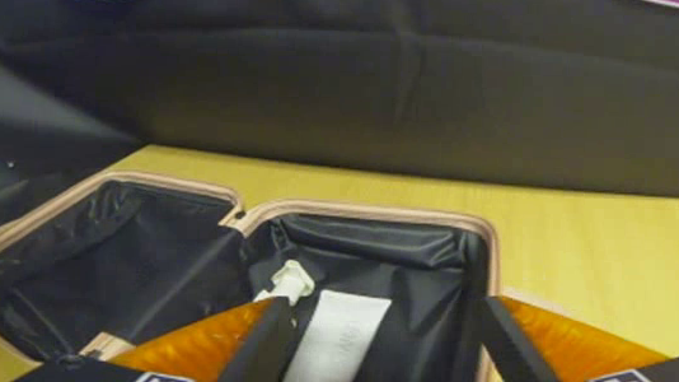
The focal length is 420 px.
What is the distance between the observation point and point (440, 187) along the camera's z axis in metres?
0.487

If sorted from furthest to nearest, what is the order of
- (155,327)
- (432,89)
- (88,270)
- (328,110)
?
(328,110), (432,89), (88,270), (155,327)

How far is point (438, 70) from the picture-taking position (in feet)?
1.207

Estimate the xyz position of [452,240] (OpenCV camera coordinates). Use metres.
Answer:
(0.098, 0.050, 0.343)

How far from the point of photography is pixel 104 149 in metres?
0.546

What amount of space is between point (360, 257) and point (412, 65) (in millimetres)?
219

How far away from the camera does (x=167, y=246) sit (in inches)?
13.40

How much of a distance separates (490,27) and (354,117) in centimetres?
19.0

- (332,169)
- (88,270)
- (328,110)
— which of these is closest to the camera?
(88,270)

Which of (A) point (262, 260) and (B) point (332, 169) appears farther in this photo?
(B) point (332, 169)

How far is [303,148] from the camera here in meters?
0.513

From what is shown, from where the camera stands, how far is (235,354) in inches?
4.30

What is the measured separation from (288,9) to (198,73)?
0.516 ft

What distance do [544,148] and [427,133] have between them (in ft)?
0.449

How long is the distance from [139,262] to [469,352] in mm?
282

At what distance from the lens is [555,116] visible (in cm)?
37.0

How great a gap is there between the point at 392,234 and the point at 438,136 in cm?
15.1

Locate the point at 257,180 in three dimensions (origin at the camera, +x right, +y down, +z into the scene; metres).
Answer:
(-0.113, -0.016, 0.546)

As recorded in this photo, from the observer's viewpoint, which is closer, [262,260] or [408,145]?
[262,260]

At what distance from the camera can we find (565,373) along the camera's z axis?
0.278ft

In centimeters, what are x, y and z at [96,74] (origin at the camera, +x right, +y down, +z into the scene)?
(-34.0, -16.9, 45.7)

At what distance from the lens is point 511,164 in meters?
0.441

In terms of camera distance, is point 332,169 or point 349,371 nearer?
point 349,371
